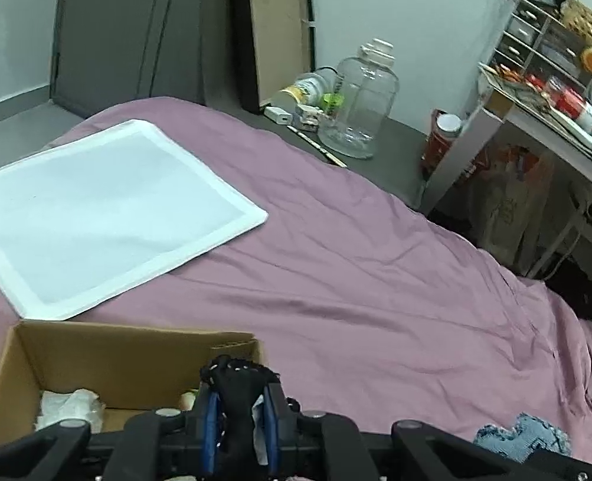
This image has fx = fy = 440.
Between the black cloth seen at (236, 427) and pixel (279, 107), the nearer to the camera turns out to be the black cloth seen at (236, 427).
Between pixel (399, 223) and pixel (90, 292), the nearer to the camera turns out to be pixel (90, 292).
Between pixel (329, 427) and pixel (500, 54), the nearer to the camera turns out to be pixel (329, 427).
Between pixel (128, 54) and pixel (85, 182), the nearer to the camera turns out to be pixel (85, 182).
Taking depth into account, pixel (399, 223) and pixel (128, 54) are 114 cm apart.
